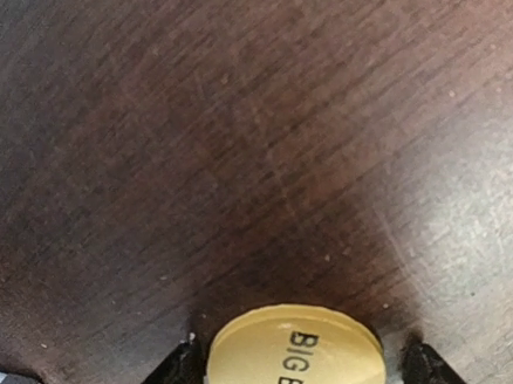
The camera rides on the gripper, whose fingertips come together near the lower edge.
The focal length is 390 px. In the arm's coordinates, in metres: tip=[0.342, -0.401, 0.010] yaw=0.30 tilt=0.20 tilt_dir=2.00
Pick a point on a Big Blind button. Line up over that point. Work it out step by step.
Big Blind button: pixel (296, 372)
Spot straight below the gripper: (304, 365)
Gap right in the image ≈ -0.002 m
Gap up in the image ≈ 0.001 m
Image right, in the arm's axes = (cos(yaw), sin(yaw)) = (cos(0.30), sin(0.30)) = (0.955, 0.296)
Image up, in the arm's axes = (-sin(yaw), cos(yaw)) = (-0.296, 0.955)
Move = gap right × image right + gap up × image up = -0.002 × (0.955, 0.296) + 0.001 × (-0.296, 0.955) = (-0.002, 0.000) m
Target = tip + move = (0.342, -0.401) + (-0.002, 0.000) = (0.340, -0.401) m
Distance to move = √((-0.002)² + 0.000²) = 0.002 m
Already lined up (within 0.02 m)? 0.002 < 0.02, so yes
